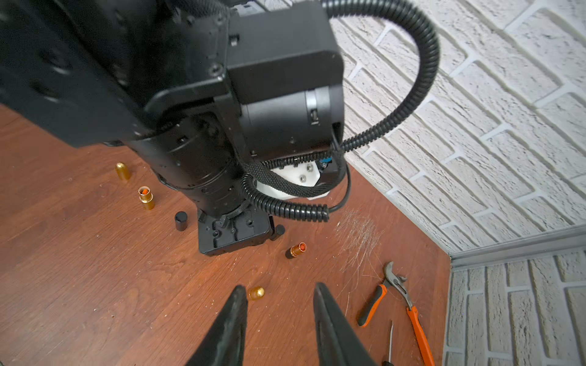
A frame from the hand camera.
Input: Moving forward 100 mm along where it's aimed, does the hand stay short of the black cap at x=184, y=223? Reply YES or NO.
Output: YES
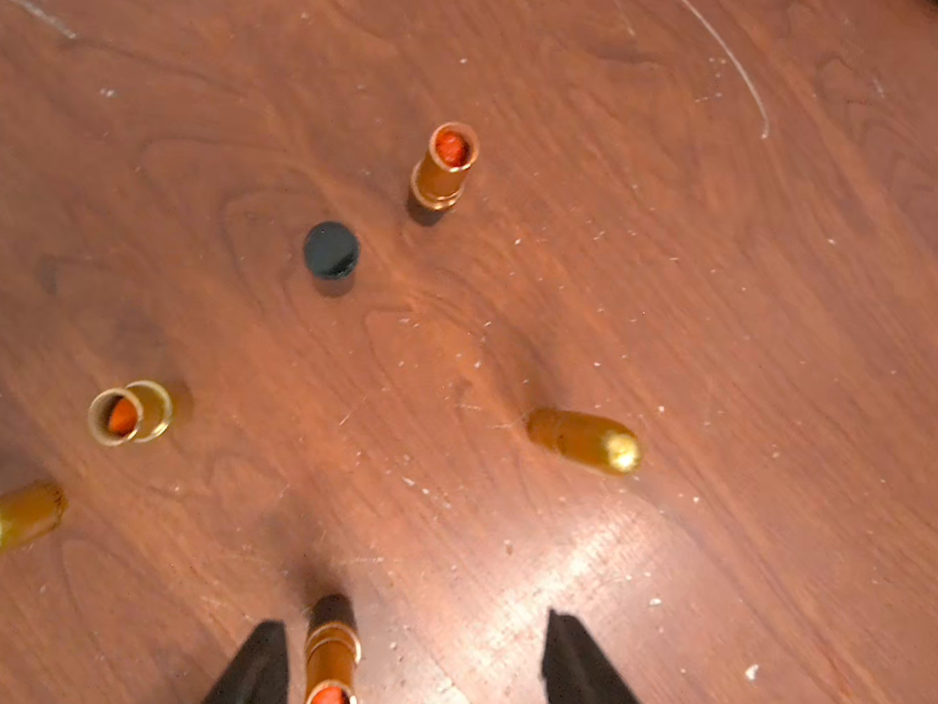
Input: Moving forward 300 mm along where it's aimed, does the hand stay short of the black cap at x=331, y=246? Reply YES or NO.
Output: NO
